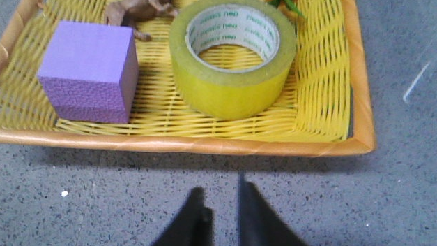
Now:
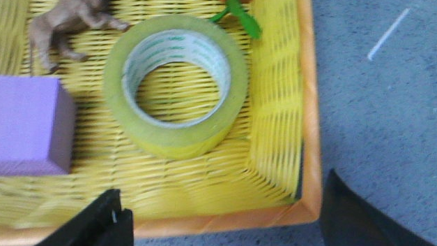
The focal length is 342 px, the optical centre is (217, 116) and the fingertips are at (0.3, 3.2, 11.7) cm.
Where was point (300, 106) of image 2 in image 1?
[347, 64]
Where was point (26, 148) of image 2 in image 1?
[102, 73]
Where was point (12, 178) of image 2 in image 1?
[77, 122]
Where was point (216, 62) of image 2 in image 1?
[266, 34]
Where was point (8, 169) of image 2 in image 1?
[80, 101]
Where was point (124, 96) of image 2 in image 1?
[186, 46]
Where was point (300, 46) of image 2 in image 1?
[344, 16]
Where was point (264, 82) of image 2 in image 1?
[310, 58]
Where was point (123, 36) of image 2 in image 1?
[186, 8]
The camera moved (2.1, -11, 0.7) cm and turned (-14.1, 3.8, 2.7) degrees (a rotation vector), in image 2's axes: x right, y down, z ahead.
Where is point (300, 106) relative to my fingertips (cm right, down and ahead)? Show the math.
Match in image 1: (347, 64)
Lens distortion: small
Without the rotation = (347, 64) rotated by (14.1, -3.8, -2.7) degrees = (325, -31)
Shift in y = -31 - 106 = -137 px
Pixels from centre = -31 - 116 = -147 px
Depth = (focal length * move down - pixels from centre * move ahead) / shift = (342 * (-11) - (-147) * 0.7) / (-137) = (-3762 - (-102.9)) / (-137) = -3659.1 / (-137) = 26.7 cm
Right of the camera = (x - centre x) * depth / focal length = (300 - 217) * 26.7 / 342 = 6.5 cm
Down from the camera = (y - centre y) * depth / focal length = (106 - 116) * 26.7 / 342 = -0.8 cm
Offset = (right, down, depth) - fingertips = (6.5, -0.8, 26.7) - (0.3, 3.2, 11.7) = (6.2, -4.0, 15.0) cm
Between the fingers? no
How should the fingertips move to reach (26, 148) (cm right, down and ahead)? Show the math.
Match in image 1: (102, 73)
Lens distortion: small
Without the rotation = (102, 73) rotated by (14.1, -3.8, -2.7) degrees = (64, -13)
Shift in y = -13 - 148 = -161 px
Pixels from centre = -13 - 116 = -129 px
Depth = (focal length * move down - pixels from centre * move ahead) / shift = (342 * (-11) - (-129) * 0.7) / (-161) = (-3762 - (-90.3)) / (-161) = -3671.7 / (-161) = 22.8 cm
Right of the camera = (x - centre x) * depth / focal length = (26 - 217) * 22.8 / 342 = -12.7 cm
Down from the camera = (y - centre y) * depth / focal length = (148 - 116) * 22.8 / 342 = 2.1 cm
Offset = (right, down, depth) - fingertips = (-12.7, 2.1, 22.8) - (0.3, 3.2, 11.7) = (-13.0, -1.1, 11.1) cm
Between the fingers? no
